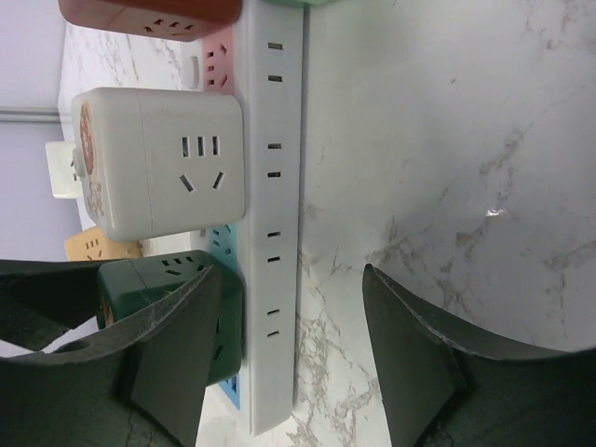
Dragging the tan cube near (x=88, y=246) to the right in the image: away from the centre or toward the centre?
Toward the centre
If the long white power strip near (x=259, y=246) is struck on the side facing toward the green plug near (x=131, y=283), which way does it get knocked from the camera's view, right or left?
Right
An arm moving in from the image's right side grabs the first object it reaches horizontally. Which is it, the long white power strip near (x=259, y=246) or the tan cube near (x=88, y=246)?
The long white power strip
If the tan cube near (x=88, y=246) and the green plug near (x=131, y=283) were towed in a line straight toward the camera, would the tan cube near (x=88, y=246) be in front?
No
